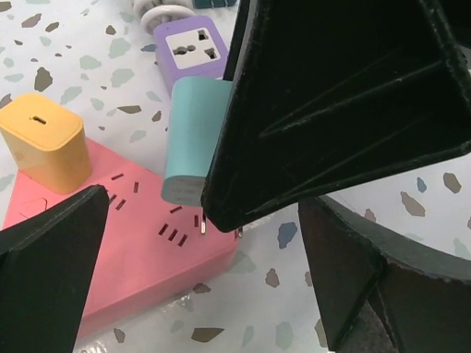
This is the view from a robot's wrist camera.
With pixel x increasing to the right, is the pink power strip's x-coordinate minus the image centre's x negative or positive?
negative

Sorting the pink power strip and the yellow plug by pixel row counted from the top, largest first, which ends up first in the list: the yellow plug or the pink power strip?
the pink power strip

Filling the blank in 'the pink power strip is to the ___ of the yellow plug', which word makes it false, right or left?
left

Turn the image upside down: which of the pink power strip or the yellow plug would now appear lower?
the yellow plug

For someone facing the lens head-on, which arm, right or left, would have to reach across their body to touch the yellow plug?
left

